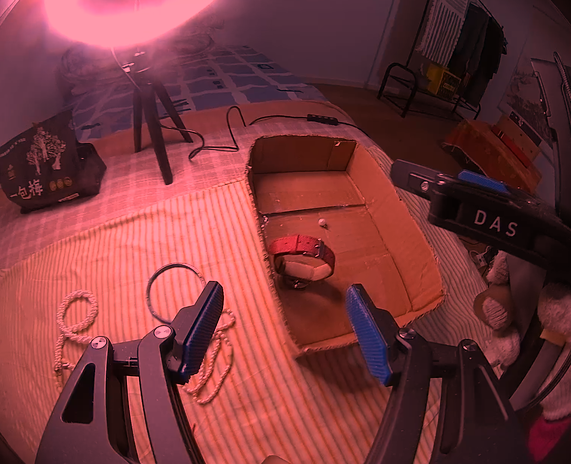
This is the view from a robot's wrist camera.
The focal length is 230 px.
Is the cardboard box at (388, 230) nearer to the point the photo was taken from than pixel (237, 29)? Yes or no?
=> yes
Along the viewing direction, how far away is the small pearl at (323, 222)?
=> About 0.293 m from the camera.
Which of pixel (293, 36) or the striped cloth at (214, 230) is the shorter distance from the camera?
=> The striped cloth at (214, 230) is nearer the lens.
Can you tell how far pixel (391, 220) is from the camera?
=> Looks like 0.279 m.
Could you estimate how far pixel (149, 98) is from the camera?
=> Maybe 0.243 m.
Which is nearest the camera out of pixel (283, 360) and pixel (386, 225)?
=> Pixel (283, 360) is closer.
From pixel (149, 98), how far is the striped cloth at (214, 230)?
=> Estimated: 0.212 m.
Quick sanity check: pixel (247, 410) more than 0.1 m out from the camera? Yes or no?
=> yes
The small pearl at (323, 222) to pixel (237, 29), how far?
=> That's roughly 1.543 m.
